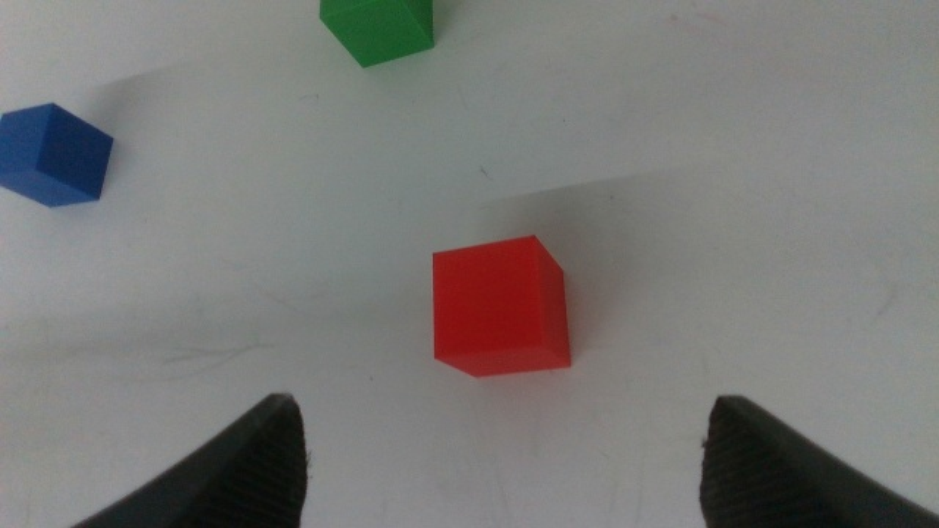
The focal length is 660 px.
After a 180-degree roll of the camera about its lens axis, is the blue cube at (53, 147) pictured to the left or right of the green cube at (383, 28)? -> Right.
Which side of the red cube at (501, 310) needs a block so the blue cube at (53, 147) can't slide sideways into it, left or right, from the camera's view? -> Left.
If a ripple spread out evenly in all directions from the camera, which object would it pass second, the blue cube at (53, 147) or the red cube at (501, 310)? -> The blue cube.
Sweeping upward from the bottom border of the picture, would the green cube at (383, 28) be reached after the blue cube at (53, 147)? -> Yes.
